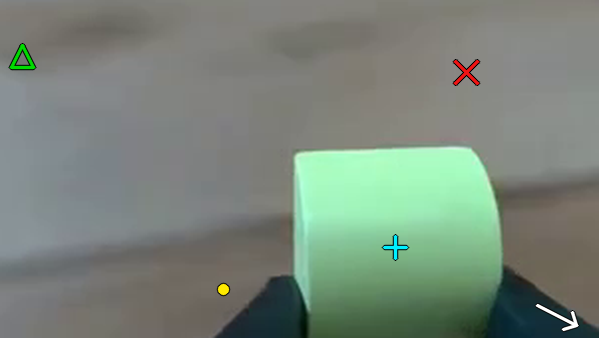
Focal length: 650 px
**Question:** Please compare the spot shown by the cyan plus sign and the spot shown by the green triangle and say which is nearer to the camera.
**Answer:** spot shown by the cyan plus sign

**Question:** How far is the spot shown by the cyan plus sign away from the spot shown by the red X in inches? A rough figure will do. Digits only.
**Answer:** 2

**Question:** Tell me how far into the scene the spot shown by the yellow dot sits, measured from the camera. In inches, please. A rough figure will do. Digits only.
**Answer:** 5

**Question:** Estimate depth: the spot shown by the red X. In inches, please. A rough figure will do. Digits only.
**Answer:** 5

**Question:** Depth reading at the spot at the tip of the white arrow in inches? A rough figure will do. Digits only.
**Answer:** 3

